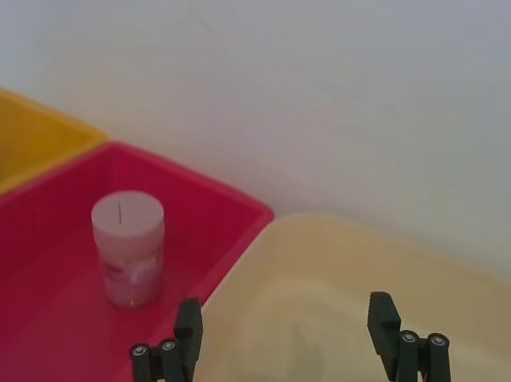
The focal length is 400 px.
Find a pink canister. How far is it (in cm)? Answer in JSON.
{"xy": [129, 248], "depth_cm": 27.7}
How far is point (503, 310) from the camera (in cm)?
32.1
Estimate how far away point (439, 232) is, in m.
0.379
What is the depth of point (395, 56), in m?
0.319
